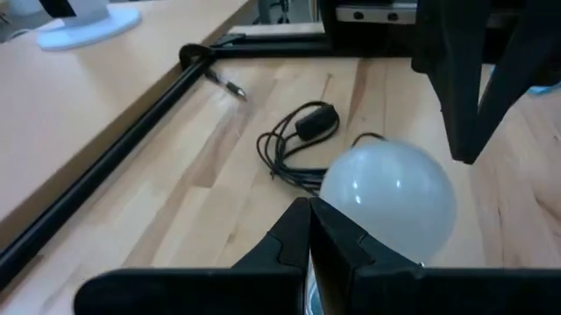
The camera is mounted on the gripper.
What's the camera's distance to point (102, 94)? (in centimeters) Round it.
53
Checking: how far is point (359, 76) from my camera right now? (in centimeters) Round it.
46
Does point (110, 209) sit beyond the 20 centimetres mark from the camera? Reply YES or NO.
YES
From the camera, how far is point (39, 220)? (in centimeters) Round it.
31
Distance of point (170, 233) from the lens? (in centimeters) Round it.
29
